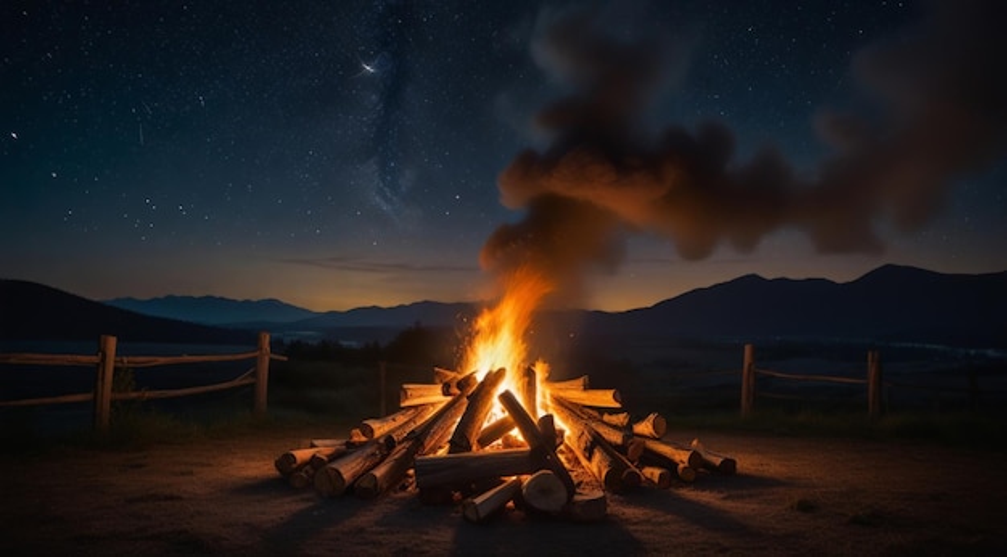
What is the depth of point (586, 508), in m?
5.930
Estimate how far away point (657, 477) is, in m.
7.348
